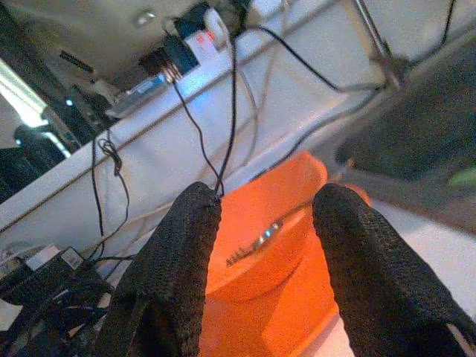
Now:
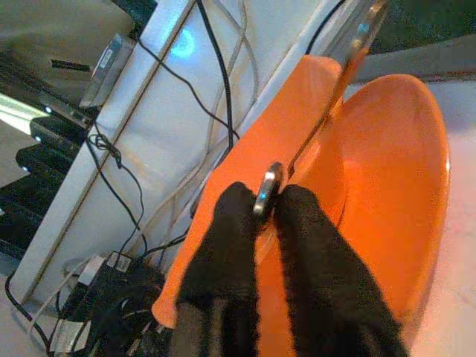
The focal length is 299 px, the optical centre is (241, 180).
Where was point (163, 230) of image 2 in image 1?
[123, 244]
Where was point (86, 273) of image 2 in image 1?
[37, 258]
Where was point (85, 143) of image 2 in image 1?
[90, 143]
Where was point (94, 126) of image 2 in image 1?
[105, 132]
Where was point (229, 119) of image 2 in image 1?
[222, 170]
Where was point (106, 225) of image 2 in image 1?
[73, 221]
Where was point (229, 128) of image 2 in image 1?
[219, 178]
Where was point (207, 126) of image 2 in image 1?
[200, 168]
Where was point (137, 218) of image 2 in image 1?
[105, 224]
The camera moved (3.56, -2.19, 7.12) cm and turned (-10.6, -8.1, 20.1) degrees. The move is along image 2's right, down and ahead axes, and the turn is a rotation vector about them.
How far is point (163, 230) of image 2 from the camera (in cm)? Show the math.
Match in image 1: (123, 244)
Lens distortion: small
With the camera's turn undone = (123, 244) rotated by (10.6, 8.1, -20.1) degrees = (189, 214)
Shift in x = 189 - 163 = 26 px
Pixels from centre = 189 - 241 = -52 px
Depth = (focal length · move right - pixels from centre · move ahead) / shift = (299 · 3.56 - (-52) · 7.12) / 26 = (1064.44 - (-370.24)) / 26 = 1434.68 / 26 = 55.2 cm
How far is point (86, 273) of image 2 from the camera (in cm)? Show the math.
Match in image 1: (37, 258)
Lens distortion: small
With the camera's turn undone = (37, 258) rotated by (10.6, 8.1, -20.1) degrees = (125, 249)
Shift in x = 125 - 86 = 39 px
Pixels from centre = 125 - 241 = -116 px
Depth = (focal length · move right - pixels from centre · move ahead) / shift = (299 · 3.56 - (-116) · 7.12) / 39 = (1064.44 - (-825.92)) / 39 = 1890.36 / 39 = 48.5 cm
